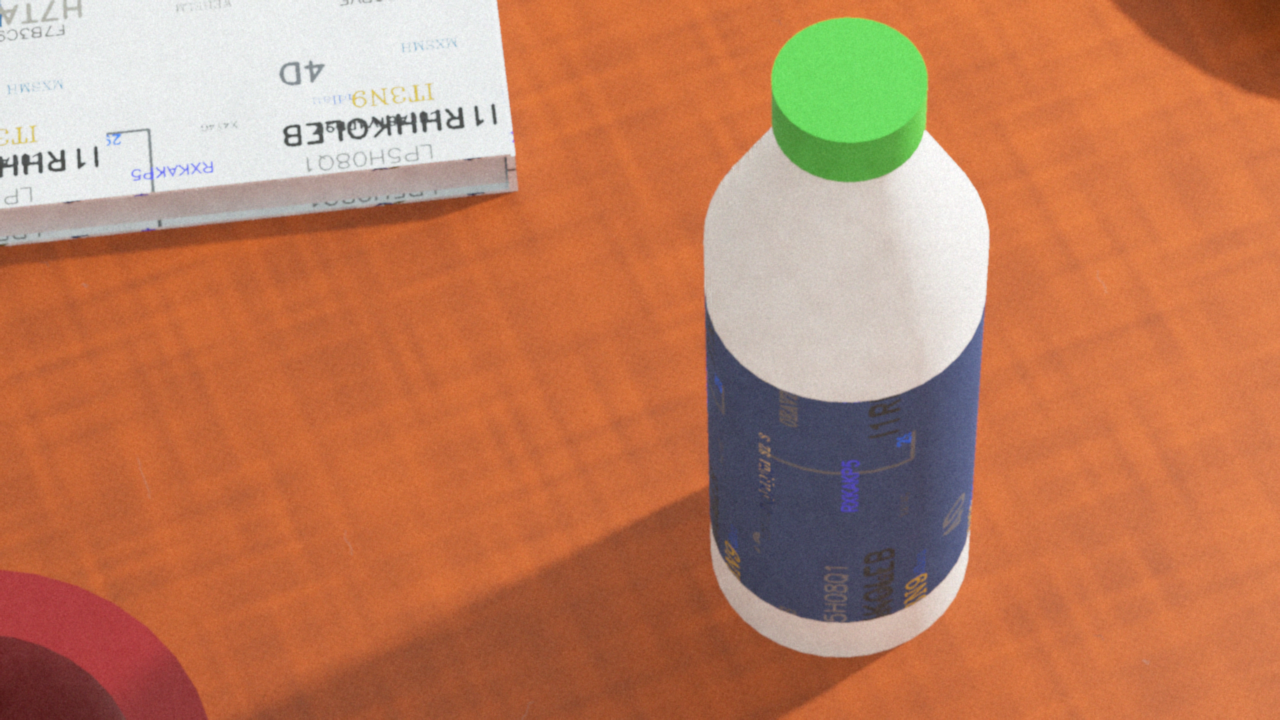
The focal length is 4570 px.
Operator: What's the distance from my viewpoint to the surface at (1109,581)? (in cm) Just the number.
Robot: 101.2
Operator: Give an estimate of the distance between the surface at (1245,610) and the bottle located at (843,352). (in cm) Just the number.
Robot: 15.1
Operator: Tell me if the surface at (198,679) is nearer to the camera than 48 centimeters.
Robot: no
